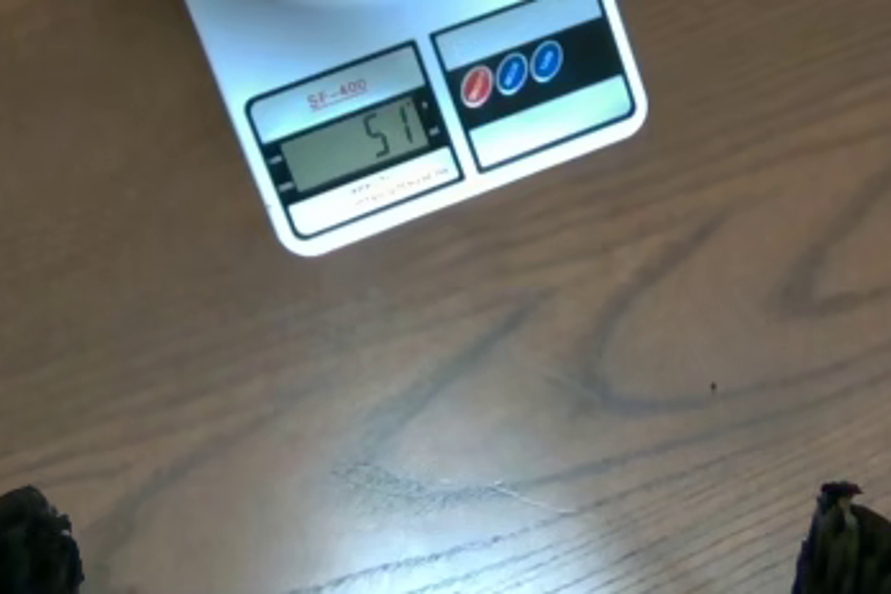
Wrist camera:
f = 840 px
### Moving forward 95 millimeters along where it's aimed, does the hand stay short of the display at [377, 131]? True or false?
True.

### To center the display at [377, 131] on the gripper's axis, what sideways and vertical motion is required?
24 millimeters to the left / 23 millimeters down.

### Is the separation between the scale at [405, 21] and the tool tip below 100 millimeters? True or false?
False.

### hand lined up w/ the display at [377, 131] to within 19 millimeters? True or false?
False.

